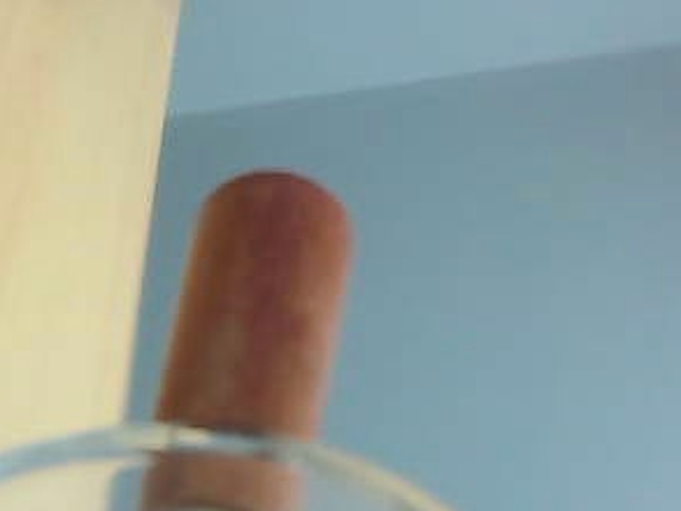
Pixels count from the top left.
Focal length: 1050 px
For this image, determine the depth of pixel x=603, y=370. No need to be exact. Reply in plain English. Relative to the camera, pixel x=603, y=370 sits at a depth of 1.7 m.
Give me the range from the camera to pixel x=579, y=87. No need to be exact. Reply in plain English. Relative to the camera, pixel x=579, y=87 sits at a depth of 2.1 m.
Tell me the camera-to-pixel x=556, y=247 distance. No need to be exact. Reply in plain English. The distance between the lens and pixel x=556, y=247 is 1.9 m.
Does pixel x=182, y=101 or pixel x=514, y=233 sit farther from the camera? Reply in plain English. Comparing pixel x=182, y=101 with pixel x=514, y=233, the object at greater depth is pixel x=182, y=101.
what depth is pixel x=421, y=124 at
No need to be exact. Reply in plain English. In camera coordinates, pixel x=421, y=124 has a depth of 2.2 m.
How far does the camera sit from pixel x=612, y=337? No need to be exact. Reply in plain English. Pixel x=612, y=337 sits 1.8 m from the camera.
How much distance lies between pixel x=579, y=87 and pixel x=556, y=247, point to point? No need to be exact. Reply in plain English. The estimated distance from pixel x=556, y=247 to pixel x=579, y=87 is 0.4 m.
